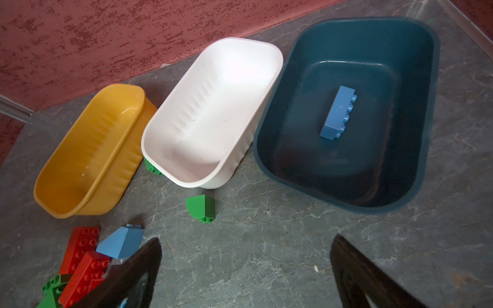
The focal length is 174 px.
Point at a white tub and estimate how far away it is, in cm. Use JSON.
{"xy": [213, 107], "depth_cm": 34.3}
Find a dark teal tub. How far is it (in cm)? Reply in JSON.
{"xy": [306, 164], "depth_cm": 24.6}
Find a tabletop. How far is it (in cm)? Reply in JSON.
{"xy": [266, 240], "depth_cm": 22.8}
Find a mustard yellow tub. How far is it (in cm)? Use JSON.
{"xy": [120, 176], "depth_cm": 30.9}
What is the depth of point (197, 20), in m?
0.402
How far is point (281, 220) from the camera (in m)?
0.231
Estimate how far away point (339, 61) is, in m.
0.289
